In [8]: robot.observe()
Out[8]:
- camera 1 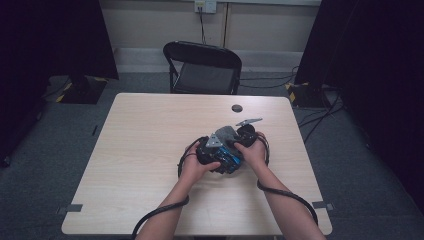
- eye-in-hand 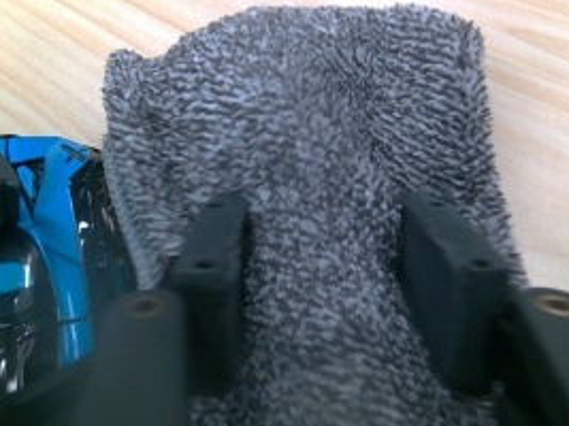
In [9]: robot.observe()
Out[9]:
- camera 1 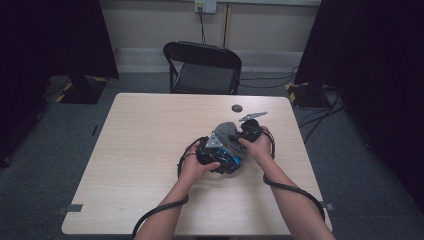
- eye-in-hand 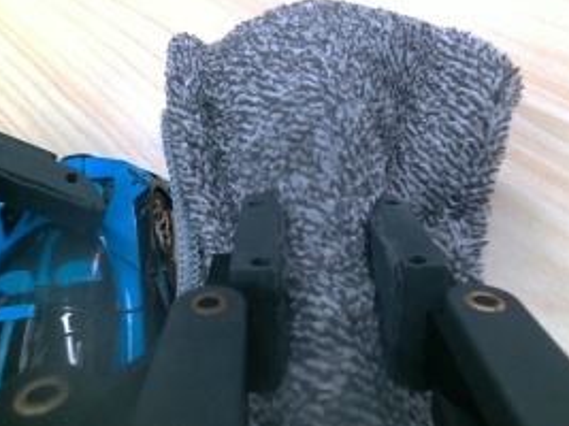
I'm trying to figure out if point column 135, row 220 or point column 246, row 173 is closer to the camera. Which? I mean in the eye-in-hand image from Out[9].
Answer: point column 246, row 173
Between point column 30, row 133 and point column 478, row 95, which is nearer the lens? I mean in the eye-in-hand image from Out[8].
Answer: point column 478, row 95
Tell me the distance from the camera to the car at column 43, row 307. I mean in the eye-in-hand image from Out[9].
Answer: 119 millimetres
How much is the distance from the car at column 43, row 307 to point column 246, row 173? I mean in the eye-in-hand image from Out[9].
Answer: 68 millimetres
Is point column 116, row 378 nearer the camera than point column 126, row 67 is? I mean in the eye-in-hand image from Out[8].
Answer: yes
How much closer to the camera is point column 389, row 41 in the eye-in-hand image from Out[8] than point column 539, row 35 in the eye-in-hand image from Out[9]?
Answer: 69 millimetres
